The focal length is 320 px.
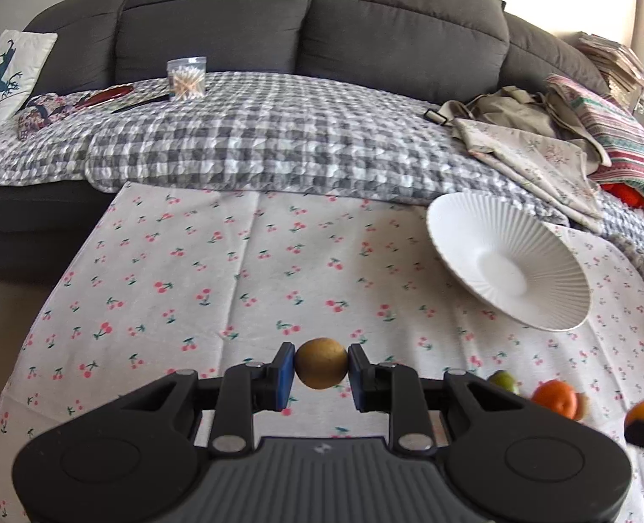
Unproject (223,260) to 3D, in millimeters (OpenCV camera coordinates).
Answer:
(-93, -2, 290)

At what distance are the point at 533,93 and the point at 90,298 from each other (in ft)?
3.745

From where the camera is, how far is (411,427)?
0.063 m

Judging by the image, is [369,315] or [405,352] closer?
[405,352]

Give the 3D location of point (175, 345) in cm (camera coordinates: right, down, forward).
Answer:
(-11.1, 6.3, 21.6)

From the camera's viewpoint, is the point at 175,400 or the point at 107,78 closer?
the point at 175,400

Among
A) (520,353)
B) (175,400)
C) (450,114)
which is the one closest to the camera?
(175,400)

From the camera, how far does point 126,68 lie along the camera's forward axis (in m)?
0.682

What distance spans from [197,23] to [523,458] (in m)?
1.014

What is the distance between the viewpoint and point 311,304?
264 millimetres

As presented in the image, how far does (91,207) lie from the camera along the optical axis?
1.198 feet

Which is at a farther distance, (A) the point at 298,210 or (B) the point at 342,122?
(B) the point at 342,122

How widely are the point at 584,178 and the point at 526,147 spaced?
0.145 metres

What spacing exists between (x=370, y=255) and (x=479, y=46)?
0.814 metres

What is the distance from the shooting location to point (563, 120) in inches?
22.50

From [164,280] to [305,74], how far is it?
0.734 meters

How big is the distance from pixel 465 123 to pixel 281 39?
0.533m

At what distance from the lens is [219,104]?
0.441 meters

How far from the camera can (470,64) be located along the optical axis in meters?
0.687

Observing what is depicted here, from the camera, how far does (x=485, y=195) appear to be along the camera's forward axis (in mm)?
373

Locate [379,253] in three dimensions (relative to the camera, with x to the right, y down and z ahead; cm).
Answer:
(5.9, -0.8, 32.0)

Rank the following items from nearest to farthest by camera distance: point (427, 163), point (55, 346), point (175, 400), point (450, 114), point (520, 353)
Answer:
point (175, 400), point (55, 346), point (520, 353), point (427, 163), point (450, 114)

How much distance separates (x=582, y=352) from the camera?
0.248m
